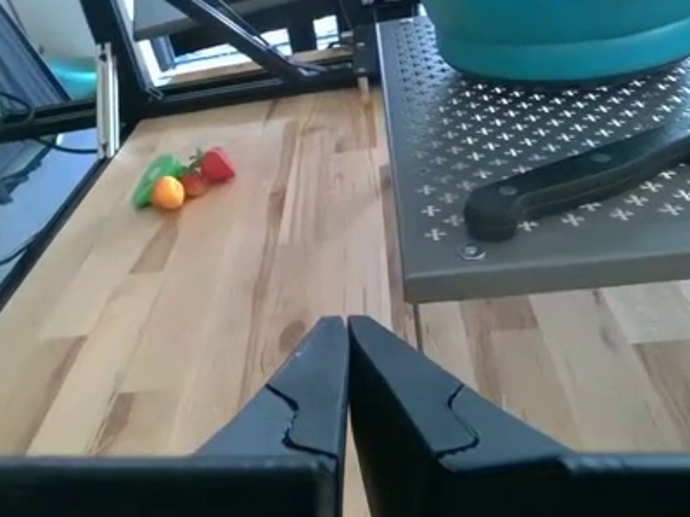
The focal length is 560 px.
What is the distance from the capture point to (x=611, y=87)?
28.2 centimetres

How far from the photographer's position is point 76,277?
454 millimetres

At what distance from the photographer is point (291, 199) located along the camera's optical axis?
0.507m

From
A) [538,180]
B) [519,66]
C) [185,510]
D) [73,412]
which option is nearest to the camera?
[185,510]

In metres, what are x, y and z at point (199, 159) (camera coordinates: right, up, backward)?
(-0.144, 0.098, -0.545)

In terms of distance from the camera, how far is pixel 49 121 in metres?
0.754

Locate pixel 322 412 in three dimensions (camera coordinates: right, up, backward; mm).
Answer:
(-3, -18, -68)

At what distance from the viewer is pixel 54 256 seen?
0.487 meters

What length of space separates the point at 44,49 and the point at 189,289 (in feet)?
11.435

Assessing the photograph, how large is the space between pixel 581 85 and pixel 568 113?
0.022 metres

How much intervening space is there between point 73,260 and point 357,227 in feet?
0.824

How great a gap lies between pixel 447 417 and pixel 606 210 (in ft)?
0.522

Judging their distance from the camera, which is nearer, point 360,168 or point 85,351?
point 85,351

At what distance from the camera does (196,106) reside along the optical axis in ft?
2.383

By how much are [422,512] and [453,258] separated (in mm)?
134

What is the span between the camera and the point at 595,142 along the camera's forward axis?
24.2cm

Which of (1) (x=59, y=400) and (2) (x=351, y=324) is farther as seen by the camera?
(1) (x=59, y=400)

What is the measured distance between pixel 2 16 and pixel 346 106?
3020 millimetres

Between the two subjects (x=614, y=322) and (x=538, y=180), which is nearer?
(x=538, y=180)

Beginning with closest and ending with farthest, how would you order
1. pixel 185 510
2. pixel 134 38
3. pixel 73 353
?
pixel 185 510
pixel 73 353
pixel 134 38

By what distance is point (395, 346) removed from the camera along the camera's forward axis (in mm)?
91

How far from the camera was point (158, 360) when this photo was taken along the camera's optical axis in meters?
0.365

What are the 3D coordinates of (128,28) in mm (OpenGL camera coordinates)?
(-276, 293, -684)
